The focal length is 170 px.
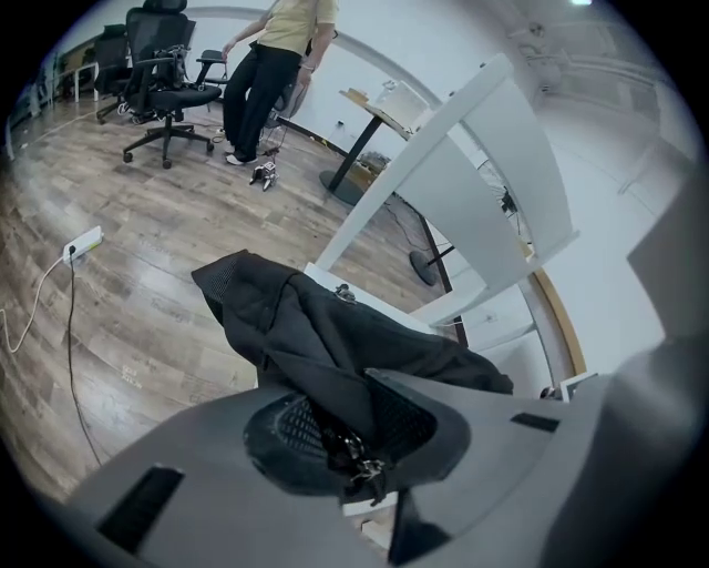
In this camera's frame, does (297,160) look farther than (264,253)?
Yes

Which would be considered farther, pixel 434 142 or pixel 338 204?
pixel 338 204

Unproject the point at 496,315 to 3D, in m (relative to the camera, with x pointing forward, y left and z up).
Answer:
(1.189, -1.253, -0.260)

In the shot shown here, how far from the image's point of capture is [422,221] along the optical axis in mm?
2545

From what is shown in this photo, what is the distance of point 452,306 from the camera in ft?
1.30

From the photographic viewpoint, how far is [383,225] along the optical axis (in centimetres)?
163.3

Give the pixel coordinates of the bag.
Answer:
(321, 332)

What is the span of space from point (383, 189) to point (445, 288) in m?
1.83

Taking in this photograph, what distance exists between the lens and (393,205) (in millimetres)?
2159

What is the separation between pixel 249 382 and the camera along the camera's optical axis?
49.6 centimetres

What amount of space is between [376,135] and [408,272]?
201.9 cm

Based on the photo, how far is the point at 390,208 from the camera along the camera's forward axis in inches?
80.13

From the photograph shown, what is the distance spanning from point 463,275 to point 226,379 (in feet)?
6.71

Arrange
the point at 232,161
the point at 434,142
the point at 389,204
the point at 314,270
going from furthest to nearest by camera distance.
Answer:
the point at 389,204 > the point at 232,161 > the point at 314,270 > the point at 434,142

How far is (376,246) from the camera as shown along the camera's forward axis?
4.379ft

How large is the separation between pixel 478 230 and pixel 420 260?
152.8 cm

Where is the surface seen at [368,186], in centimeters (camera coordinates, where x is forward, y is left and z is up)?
(194.5, -19.0, 126.0)

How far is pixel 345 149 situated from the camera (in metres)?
2.09
